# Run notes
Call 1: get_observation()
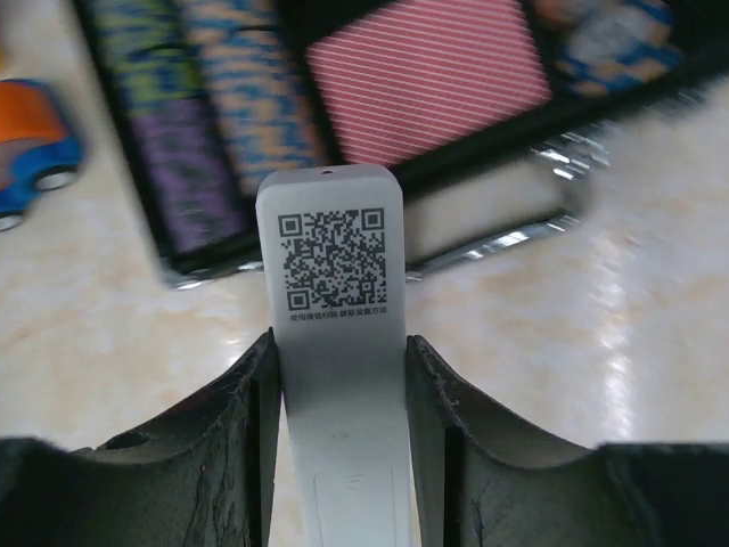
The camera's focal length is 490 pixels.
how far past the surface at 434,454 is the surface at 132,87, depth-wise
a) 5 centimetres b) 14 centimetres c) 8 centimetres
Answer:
b)
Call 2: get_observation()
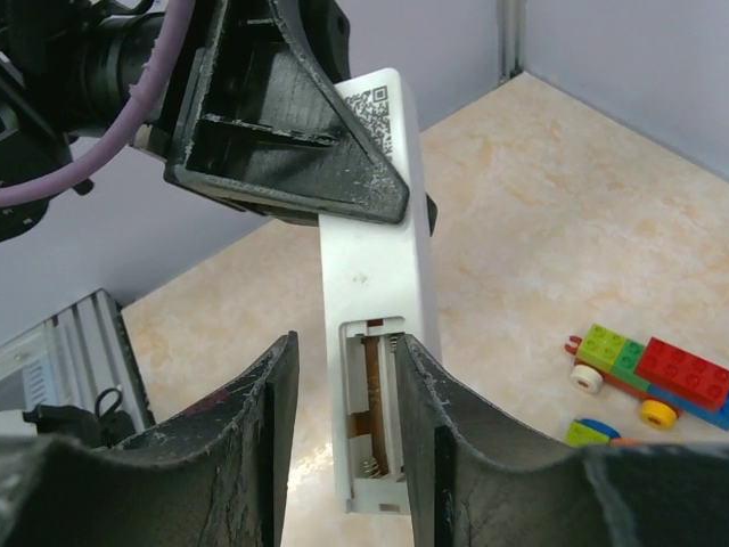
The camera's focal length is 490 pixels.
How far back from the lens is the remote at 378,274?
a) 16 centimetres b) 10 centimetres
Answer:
a)
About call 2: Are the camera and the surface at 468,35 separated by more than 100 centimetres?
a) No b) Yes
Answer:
a)
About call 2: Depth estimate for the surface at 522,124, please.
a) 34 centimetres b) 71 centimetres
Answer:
b)
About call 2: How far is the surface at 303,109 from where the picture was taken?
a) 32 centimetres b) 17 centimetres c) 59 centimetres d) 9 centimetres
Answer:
b)
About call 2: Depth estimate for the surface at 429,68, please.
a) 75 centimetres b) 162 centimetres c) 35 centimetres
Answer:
a)
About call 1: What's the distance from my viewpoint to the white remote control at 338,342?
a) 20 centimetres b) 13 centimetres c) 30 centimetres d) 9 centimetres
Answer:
b)
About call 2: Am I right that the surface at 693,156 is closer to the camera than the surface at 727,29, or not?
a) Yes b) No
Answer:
b)
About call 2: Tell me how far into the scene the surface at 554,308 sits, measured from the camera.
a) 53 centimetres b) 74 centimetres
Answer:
a)
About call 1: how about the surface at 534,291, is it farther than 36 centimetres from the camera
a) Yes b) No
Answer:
b)
